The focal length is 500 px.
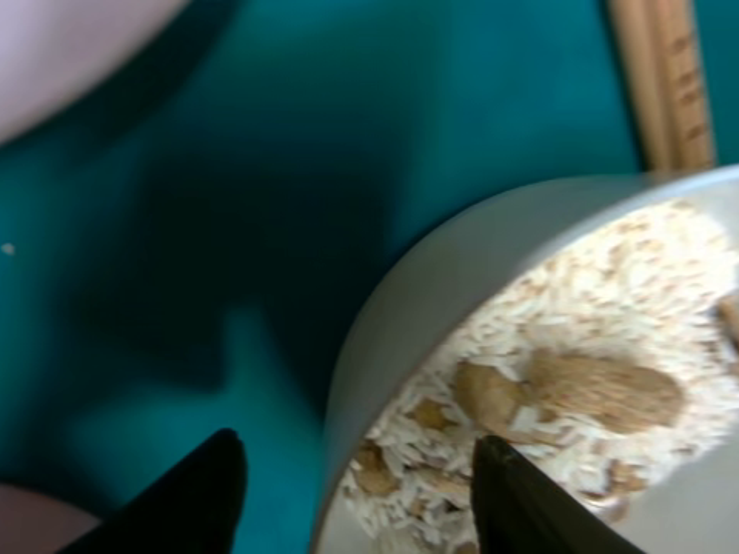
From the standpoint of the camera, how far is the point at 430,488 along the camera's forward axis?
107 millimetres

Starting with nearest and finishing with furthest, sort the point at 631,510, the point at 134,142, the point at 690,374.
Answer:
the point at 134,142 → the point at 690,374 → the point at 631,510

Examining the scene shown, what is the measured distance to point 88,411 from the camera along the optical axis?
10.3 centimetres

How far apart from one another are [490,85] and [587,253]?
0.036 meters

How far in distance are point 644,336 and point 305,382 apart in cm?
7.1

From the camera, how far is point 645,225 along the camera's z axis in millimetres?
95

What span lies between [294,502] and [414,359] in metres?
0.081

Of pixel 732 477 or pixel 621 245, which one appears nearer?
pixel 621 245

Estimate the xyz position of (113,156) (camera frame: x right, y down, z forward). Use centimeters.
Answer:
(-4.5, -2.1, 8.6)

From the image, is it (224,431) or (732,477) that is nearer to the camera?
(224,431)

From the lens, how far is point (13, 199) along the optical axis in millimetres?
85

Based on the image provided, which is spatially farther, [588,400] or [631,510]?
[631,510]

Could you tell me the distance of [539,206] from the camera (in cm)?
7.7

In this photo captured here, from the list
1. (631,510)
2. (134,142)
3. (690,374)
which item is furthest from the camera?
(631,510)

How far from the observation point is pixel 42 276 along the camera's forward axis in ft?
0.299

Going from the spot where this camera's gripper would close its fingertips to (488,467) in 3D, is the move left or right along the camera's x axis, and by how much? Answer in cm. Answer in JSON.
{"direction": "right", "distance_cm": 2.3}

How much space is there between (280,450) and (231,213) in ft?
0.191

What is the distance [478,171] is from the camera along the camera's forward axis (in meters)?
0.101

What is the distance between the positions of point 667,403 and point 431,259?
5.4cm

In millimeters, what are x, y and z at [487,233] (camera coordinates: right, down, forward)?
(18, -7, 79)

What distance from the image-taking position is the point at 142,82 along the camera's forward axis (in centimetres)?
8.3

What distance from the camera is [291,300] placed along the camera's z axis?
0.103m

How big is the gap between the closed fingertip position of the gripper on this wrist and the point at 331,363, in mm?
22

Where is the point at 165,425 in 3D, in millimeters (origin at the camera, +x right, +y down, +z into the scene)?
(-45, 33, 108)

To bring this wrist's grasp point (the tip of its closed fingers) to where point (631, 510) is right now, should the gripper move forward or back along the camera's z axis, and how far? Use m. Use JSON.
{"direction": "forward", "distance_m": 0.033}

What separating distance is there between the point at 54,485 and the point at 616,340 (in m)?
0.123

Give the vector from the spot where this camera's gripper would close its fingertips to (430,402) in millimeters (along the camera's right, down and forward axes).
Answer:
(15, -8, 7)
